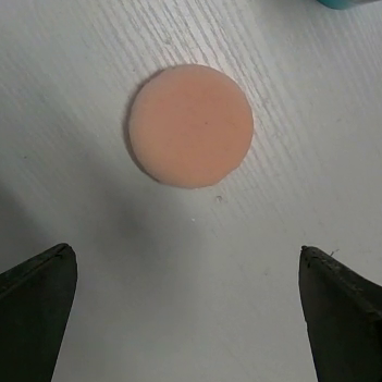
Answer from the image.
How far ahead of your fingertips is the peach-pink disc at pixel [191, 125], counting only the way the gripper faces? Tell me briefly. 0.075 m ahead.
